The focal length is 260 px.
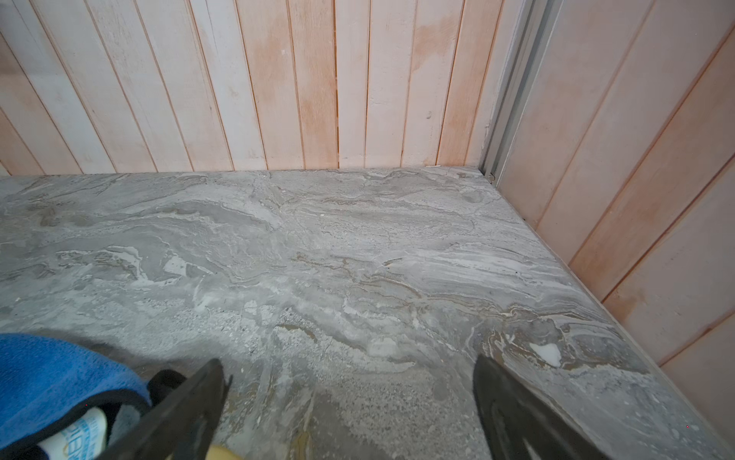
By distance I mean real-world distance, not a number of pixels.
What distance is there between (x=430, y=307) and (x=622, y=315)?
0.714ft

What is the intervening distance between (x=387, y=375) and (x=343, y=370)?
1.35 inches

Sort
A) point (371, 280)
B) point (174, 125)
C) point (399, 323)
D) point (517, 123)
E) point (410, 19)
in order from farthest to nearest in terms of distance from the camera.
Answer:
1. point (174, 125)
2. point (517, 123)
3. point (410, 19)
4. point (371, 280)
5. point (399, 323)

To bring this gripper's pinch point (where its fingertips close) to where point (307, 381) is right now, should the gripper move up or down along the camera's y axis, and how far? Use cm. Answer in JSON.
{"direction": "down", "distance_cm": 5.9}

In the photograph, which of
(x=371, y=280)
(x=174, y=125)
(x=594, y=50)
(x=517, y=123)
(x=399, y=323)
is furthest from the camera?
(x=174, y=125)

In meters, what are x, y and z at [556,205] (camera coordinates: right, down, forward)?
(0.283, -0.027, 0.354)

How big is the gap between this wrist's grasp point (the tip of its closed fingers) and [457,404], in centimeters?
13.3

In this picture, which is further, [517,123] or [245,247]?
[517,123]

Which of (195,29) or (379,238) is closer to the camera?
(379,238)

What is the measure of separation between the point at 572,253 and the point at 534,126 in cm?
18.7

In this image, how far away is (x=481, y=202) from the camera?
14.95 inches

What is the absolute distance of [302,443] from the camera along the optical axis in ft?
0.550

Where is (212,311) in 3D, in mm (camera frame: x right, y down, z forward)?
(-133, 75, 245)

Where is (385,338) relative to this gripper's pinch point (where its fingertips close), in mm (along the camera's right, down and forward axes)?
(28, 39, 126)

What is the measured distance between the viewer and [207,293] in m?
0.262

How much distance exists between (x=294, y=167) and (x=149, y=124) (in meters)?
0.264

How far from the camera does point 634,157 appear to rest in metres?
0.263

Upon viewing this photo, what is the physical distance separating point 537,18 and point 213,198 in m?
0.533

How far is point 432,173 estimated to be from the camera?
0.455 meters

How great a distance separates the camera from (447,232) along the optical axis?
0.328 metres

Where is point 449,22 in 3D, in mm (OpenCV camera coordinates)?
(144, -281, 378)

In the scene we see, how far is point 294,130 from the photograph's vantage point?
1.533ft

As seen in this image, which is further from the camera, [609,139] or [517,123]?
[517,123]

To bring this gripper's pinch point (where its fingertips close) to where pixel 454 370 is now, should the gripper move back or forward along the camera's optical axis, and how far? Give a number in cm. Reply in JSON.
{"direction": "forward", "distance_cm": 10.5}

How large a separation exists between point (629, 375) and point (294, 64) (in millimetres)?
512

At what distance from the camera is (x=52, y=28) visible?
0.388m

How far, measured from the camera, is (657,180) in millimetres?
245
